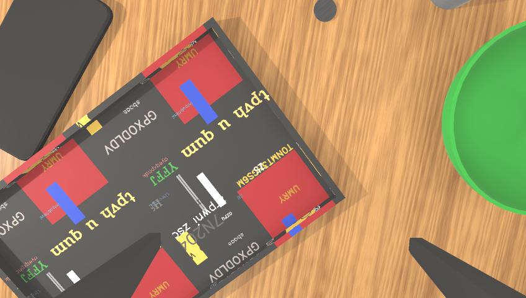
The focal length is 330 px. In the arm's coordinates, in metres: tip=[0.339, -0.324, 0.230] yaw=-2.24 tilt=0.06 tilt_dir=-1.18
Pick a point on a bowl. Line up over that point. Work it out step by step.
Bowl: at (490, 120)
Going straight down, the gripper lands at: (267, 171)
Offset right in the picture ≈ 0.194 m
Offset up in the picture ≈ 0.049 m
Picture right, in the arm's axes = (cos(yaw), sin(yaw)) = (cos(-2.24), sin(-2.24)) = (-0.620, -0.784)
Picture up, in the arm's axes = (-sin(yaw), cos(yaw)) = (0.784, -0.620)
Move = offset right × picture right + offset up × picture up = 0.194 × (-0.620, -0.784) + 0.049 × (0.784, -0.620) = (-0.082, -0.182) m
Target = tip + move = (0.339, -0.324) + (-0.082, -0.182) = (0.257, -0.506) m
Distance to move = √((-0.082)² + (-0.182)²) = 0.200 m
Already lined up (within 0.02 m)? 0.200 ≥ 0.02, so no
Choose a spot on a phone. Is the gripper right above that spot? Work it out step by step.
Phone: at (43, 66)
Going straight down, the gripper lands at: (267, 171)
Offset right in the picture ≈ -0.187 m
Offset up in the picture ≈ 0.084 m
Picture right, in the arm's axes = (cos(yaw), sin(yaw)) = (cos(-2.24), sin(-2.24)) = (-0.620, -0.784)
Picture up, in the arm's axes = (-sin(yaw), cos(yaw)) = (0.784, -0.620)
Move = offset right × picture right + offset up × picture up = -0.187 × (-0.620, -0.784) + 0.084 × (0.784, -0.620) = (0.182, 0.095) m
Target = tip + move = (0.339, -0.324) + (0.182, 0.095) = (0.521, -0.229) m
Distance to move = √(0.182² + 0.095²) = 0.205 m
Lined up (within 0.02 m)? 0.205 ≥ 0.02, so no
